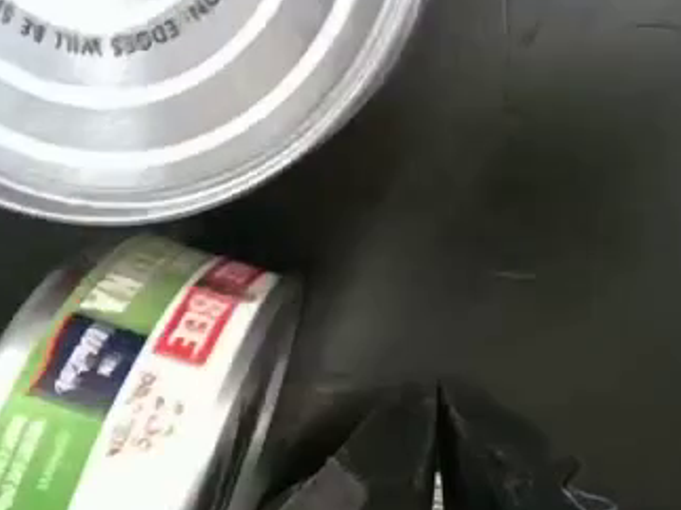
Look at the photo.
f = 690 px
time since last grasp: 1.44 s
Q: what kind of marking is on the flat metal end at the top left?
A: ring-shaped ridges and some printed warning text
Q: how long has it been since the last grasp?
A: 1.44 s
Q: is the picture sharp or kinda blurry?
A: kinda blurry
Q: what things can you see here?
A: two metal cans on a dark surface, plus something dark and shiny at the bottom edge
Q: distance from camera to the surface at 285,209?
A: 15.5 cm.
